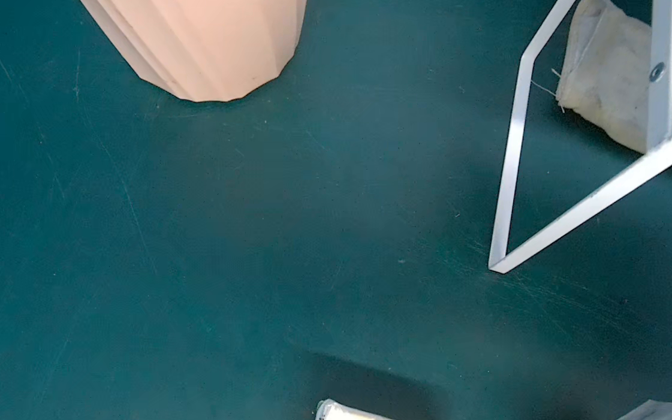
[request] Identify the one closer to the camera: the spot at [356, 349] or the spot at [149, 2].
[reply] the spot at [149, 2]
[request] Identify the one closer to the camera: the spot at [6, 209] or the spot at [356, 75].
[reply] the spot at [6, 209]
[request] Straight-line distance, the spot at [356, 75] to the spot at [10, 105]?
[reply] 26.3 cm
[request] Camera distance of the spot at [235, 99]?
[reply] 31.8 cm
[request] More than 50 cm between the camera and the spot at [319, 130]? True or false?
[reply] false
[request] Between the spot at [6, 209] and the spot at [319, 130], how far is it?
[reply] 22.6 cm
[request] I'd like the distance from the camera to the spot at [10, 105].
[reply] 30.4 cm
